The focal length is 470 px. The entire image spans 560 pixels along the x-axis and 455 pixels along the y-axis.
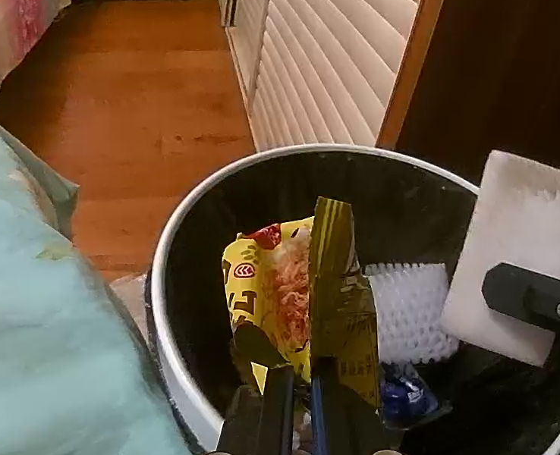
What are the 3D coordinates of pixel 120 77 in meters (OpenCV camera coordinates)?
(-0.492, -0.464, 1.348)

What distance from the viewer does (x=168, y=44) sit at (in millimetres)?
1568

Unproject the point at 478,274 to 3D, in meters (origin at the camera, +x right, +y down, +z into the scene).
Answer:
(0.075, 0.017, 0.168)

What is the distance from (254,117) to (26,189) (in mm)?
1000

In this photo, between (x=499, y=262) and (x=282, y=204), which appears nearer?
(x=499, y=262)

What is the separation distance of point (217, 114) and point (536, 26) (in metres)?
1.029

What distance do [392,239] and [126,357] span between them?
0.156 meters

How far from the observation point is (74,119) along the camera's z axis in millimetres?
1154

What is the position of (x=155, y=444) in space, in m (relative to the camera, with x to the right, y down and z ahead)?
(-0.047, 0.079, 0.158)

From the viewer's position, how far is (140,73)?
54.31 inches

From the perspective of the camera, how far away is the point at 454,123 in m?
0.378

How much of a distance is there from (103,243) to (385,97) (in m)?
0.644

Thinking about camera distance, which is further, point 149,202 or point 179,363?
point 149,202

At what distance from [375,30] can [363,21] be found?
1.77 inches

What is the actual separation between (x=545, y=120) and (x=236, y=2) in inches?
58.15

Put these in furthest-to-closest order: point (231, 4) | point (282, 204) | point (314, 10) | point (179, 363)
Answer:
point (231, 4)
point (314, 10)
point (282, 204)
point (179, 363)

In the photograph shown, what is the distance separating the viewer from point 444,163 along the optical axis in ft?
1.319

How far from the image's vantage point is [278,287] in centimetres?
12.3

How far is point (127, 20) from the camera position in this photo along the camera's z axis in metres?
1.703

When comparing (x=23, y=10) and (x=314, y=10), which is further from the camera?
(x=23, y=10)

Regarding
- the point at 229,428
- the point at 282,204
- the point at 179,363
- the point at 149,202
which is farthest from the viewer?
the point at 149,202

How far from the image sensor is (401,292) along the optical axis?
0.838 feet

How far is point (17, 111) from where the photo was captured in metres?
1.142
